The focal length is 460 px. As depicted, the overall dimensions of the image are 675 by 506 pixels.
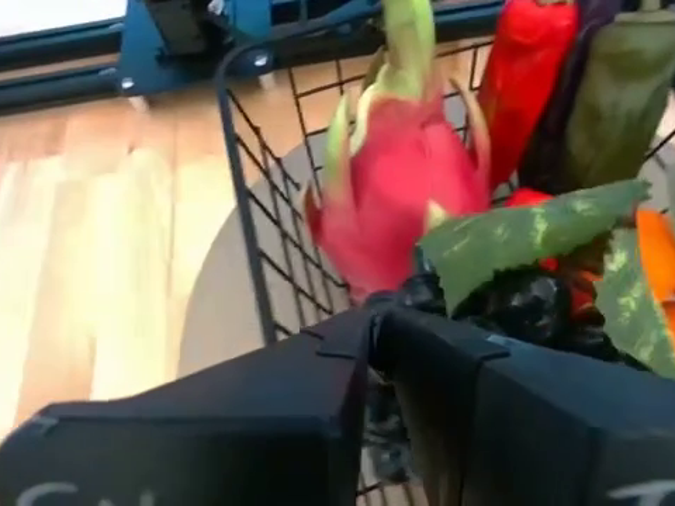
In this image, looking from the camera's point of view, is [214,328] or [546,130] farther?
[214,328]

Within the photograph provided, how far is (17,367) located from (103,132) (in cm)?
19.9

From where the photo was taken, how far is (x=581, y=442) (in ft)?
0.121

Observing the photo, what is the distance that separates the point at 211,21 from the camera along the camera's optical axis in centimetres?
35.2

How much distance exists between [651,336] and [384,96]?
0.151 m

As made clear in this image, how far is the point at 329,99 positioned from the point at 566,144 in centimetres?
19.8

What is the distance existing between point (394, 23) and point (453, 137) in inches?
2.29

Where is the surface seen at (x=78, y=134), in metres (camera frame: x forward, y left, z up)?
(0.386, 0.221, 0.101)

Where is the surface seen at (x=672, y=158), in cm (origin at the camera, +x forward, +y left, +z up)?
(31.5, -23.4, 6.6)

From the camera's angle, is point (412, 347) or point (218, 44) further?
point (218, 44)

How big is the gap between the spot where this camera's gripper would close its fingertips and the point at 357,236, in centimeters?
11.8

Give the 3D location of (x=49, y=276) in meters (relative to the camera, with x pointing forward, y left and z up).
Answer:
(0.322, 0.205, -0.017)

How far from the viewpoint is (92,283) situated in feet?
1.038

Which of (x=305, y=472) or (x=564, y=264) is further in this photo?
(x=564, y=264)

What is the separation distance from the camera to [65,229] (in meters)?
0.340

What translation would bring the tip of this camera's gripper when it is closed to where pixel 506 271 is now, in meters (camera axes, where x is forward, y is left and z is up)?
(0.014, -0.036, 0.015)

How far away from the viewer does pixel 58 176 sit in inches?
14.39

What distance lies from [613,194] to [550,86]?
13.2 cm

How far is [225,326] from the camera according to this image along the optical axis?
0.291 meters

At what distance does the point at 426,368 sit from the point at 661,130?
1.165ft

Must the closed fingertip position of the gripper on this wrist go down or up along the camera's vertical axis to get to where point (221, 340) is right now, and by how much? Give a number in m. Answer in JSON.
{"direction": "down", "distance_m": 0.035}

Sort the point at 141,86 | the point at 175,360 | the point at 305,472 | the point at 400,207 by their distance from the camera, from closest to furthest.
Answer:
the point at 305,472 → the point at 400,207 → the point at 175,360 → the point at 141,86

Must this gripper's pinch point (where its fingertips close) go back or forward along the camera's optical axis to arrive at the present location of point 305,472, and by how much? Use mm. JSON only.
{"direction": "back", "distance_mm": 73}

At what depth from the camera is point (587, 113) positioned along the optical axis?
22.8cm

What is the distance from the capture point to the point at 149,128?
0.380 metres

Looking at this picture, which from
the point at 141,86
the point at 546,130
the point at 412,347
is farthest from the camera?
the point at 141,86

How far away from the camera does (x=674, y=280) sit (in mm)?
181
